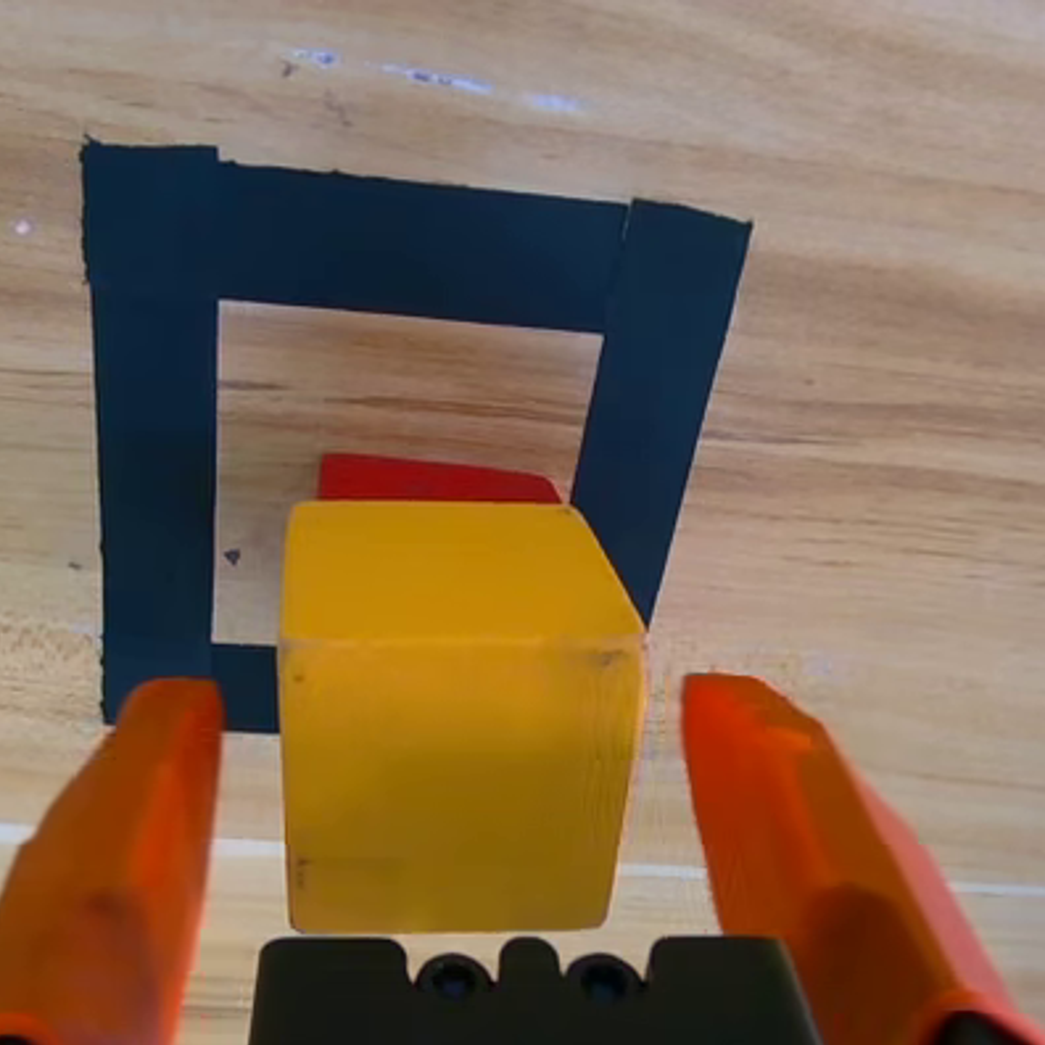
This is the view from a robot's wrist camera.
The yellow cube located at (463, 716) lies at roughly 11.1 centimeters from the camera.
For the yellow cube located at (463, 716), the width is 3.9 centimeters.
